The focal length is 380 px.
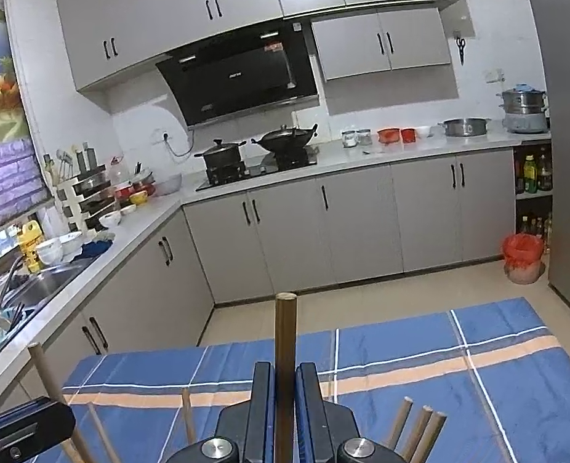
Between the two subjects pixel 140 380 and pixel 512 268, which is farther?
pixel 512 268

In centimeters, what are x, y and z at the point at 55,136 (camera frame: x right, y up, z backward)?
(-132.4, 59.3, -187.2)

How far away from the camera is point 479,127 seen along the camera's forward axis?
2165mm

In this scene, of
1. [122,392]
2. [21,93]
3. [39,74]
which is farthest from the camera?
[39,74]

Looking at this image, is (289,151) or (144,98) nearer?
(289,151)

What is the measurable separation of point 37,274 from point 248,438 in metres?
1.756

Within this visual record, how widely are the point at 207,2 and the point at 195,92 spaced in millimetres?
609

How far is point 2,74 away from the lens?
1.411 meters

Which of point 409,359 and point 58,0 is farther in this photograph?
point 58,0

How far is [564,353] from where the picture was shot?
387 millimetres

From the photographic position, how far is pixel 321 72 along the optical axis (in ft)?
7.618

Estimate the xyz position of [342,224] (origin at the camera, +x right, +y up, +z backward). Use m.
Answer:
(0.327, 0.042, -2.140)

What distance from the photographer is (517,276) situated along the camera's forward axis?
1847 mm

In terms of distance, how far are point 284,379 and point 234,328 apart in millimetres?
2099

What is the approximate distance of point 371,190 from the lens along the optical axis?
6.770ft

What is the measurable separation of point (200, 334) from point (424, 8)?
2.372 meters

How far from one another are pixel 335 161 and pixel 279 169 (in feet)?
1.075

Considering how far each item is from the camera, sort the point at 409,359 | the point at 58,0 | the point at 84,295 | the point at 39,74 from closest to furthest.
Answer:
the point at 409,359
the point at 84,295
the point at 39,74
the point at 58,0

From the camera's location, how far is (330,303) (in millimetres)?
2163

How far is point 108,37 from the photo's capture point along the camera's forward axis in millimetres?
1993

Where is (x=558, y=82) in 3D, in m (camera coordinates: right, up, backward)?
(1.229, 0.717, -1.289)

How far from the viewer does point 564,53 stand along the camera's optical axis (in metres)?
1.167

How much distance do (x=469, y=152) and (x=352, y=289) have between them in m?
1.084
